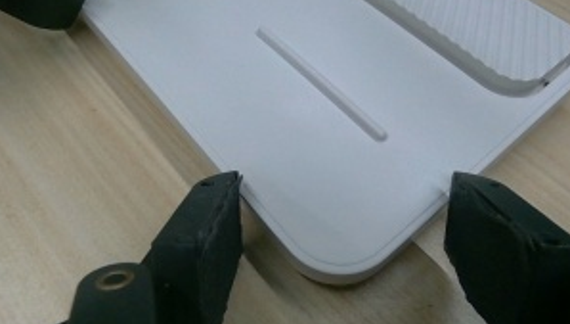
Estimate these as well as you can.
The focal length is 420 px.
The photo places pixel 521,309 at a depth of 2.6 inches.
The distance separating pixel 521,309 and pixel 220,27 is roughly 4.3 inches.
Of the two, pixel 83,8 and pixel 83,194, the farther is pixel 83,8.
